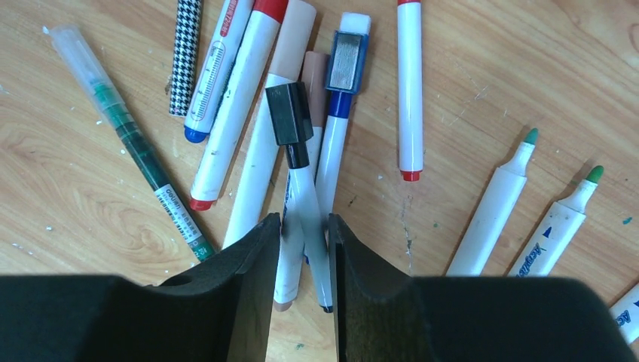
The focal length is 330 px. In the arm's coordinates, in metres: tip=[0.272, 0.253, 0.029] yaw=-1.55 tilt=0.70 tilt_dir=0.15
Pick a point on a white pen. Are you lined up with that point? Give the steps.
White pen: at (304, 189)
Spot straight below the gripper: (303, 221)
Error right in the picture ~ 0.001 m
Error up in the picture ~ 0.017 m
Picture right, in the arm's axes = (cos(yaw), sin(yaw)) = (cos(-1.55), sin(-1.55)) = (0.021, -1.000)
Picture up, in the arm's axes = (-sin(yaw), cos(yaw)) = (1.000, 0.021)
Move = error right * picture right + error up * picture up = 0.001 * (0.021, -1.000) + 0.017 * (1.000, 0.021) = (0.017, -0.001) m
Goal = tip + move = (0.272, 0.253) + (0.017, -0.001) = (0.289, 0.252) m
Length of the move = sqrt(0.017**2 + (-0.001)**2) = 0.017 m
Lined up (within 0.02 m)? 0.017 < 0.02, so yes
